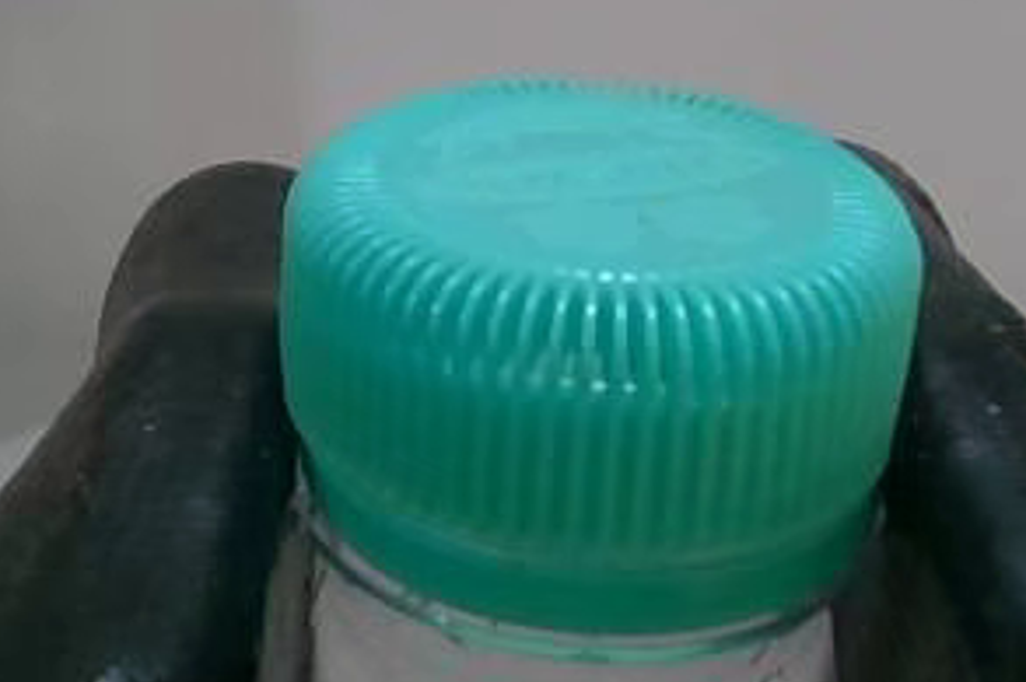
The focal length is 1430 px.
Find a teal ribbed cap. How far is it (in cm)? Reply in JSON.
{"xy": [600, 320], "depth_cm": 5.9}
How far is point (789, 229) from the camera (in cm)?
6.4
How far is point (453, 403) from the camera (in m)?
0.06
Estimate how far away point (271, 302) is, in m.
0.07
